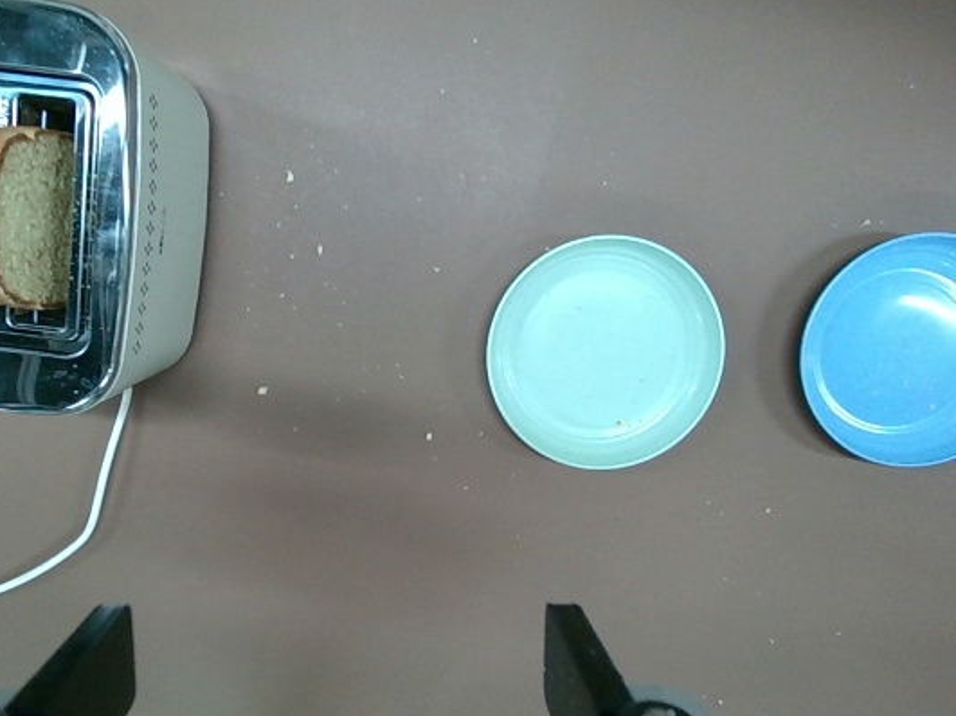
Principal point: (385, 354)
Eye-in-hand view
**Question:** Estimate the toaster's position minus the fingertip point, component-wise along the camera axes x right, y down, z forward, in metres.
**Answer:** -0.189, -0.232, 0.233

